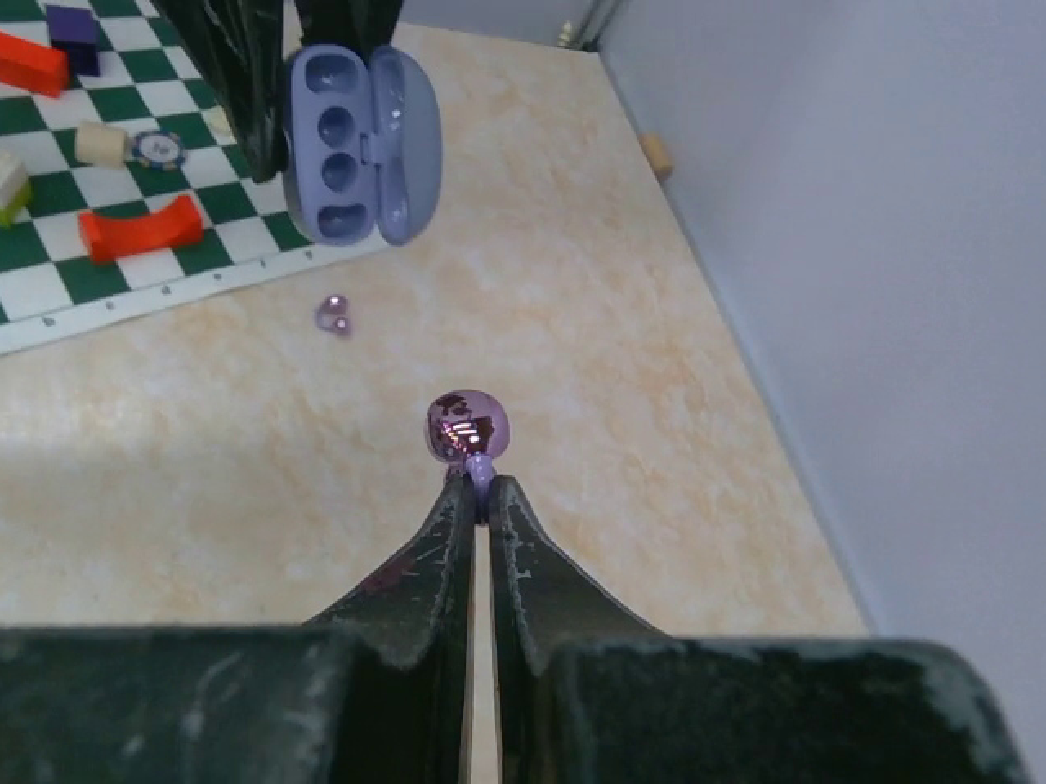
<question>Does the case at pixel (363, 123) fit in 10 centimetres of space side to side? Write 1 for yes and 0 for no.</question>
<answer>1</answer>
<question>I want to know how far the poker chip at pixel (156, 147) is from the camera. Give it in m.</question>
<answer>0.541 metres</answer>
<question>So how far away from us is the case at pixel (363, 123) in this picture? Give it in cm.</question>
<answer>23.1 centimetres</answer>
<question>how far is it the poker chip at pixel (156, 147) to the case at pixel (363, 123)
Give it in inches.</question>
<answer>15.6 inches</answer>
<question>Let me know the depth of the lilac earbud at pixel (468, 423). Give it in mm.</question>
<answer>146 millimetres</answer>
